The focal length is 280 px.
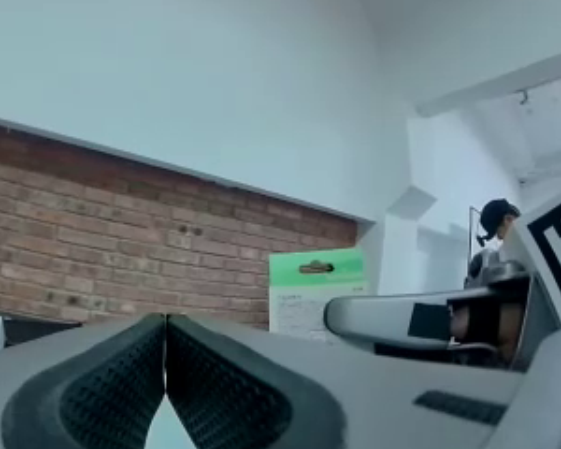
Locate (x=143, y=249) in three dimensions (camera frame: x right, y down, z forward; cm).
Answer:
(-51.4, 11.2, 100.3)

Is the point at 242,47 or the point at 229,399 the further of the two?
the point at 242,47

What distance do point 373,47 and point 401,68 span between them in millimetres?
270

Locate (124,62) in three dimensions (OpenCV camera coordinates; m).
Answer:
(-0.527, -0.591, 0.800)

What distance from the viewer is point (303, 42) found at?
4.775 feet

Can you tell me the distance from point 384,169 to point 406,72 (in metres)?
0.747

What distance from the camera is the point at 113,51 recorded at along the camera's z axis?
0.767m

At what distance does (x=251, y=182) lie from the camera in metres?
1.184

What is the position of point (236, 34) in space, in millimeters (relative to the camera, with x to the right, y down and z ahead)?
(-145, -875, 1143)

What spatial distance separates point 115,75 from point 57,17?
329mm

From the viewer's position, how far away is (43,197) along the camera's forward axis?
2.431ft

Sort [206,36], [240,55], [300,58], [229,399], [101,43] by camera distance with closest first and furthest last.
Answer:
1. [229,399]
2. [101,43]
3. [206,36]
4. [240,55]
5. [300,58]

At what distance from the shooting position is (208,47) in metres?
1.041

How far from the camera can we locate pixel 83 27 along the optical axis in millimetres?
682

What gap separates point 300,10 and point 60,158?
1571mm

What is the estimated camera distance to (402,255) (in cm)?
192.9

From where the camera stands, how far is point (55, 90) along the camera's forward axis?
2.109ft

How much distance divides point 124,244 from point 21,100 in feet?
2.127

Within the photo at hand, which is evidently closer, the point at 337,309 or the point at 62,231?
the point at 337,309

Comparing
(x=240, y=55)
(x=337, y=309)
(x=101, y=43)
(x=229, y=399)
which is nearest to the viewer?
(x=229, y=399)

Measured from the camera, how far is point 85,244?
0.850 m
